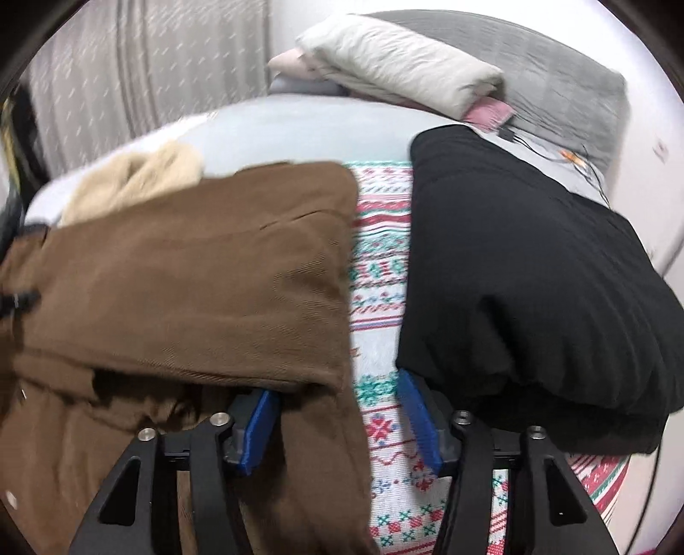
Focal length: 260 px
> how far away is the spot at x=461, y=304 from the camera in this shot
9 cm, roughly.
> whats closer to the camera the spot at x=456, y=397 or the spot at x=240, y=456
The spot at x=240, y=456 sits closer.
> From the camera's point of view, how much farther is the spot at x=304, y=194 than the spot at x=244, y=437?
Around 12 cm deeper.
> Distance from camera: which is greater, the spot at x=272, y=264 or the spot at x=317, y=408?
I think the spot at x=272, y=264.
